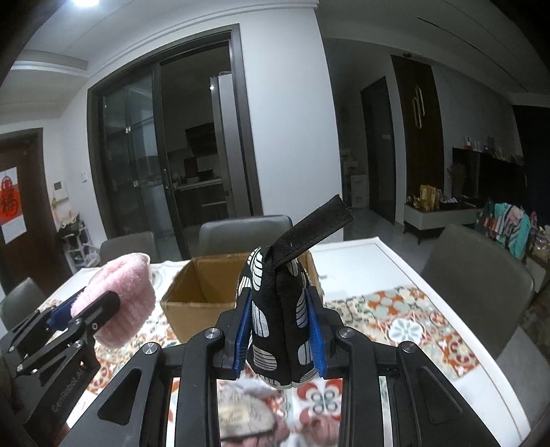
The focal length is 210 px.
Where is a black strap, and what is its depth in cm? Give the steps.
Pixel: (309, 230)
Opposite edges: (272, 256), (346, 206)
Size in the image = √((346 - 272)² + (256 - 206)²) = 89 px
Physical size ≈ 3.4 cm
Depth = focal length · physical size / size in the image = 210 · 3.4 / 89 = 8.0 cm
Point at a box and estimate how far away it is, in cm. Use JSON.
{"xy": [203, 289], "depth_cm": 41.9}
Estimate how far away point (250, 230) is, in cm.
77.3
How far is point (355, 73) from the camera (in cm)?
251.9
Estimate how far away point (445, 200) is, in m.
1.954
